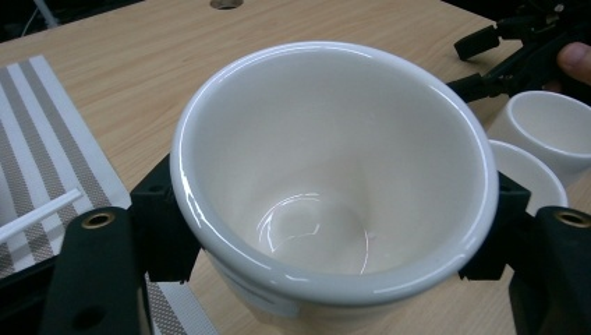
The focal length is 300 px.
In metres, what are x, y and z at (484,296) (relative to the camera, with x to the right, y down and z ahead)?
(0.122, 0.083, 0.194)

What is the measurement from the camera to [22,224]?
186 mm

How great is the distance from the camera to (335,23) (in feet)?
1.346

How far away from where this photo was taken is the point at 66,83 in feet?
1.073

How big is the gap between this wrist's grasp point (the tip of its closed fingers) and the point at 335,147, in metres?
0.019

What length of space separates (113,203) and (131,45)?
0.778ft

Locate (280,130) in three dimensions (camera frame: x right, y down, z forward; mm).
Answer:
(-6, -14, 113)

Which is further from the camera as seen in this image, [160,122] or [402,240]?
[160,122]

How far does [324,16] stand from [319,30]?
39 millimetres

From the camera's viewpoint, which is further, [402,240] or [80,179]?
[80,179]

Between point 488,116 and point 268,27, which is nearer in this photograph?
point 488,116

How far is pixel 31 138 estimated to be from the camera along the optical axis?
27.6 centimetres

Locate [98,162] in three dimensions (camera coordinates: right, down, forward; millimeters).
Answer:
(-170, -4, 258)

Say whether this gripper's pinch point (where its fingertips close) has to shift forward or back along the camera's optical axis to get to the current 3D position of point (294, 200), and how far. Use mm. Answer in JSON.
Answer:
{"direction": "forward", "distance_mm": 34}

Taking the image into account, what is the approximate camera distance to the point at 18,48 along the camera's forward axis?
369mm

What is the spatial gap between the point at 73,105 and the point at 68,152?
68 millimetres

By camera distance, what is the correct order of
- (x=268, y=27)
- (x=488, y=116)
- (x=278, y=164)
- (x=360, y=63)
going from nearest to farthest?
(x=360, y=63) → (x=278, y=164) → (x=488, y=116) → (x=268, y=27)

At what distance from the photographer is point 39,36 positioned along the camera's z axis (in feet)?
1.266

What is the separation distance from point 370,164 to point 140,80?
1.003 ft

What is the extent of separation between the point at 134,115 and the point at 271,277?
29.3 cm

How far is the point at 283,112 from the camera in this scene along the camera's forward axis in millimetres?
108

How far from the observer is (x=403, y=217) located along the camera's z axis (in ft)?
0.337

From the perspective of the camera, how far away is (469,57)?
353 mm

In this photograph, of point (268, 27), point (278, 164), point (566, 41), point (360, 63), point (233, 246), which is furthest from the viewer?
point (268, 27)

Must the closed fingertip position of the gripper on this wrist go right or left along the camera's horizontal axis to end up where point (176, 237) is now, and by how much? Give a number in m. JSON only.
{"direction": "left", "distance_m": 0.035}

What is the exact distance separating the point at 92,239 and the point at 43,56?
1.367ft

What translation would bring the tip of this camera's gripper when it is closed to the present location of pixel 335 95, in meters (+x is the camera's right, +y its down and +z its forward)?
(0.009, -0.021, -0.002)
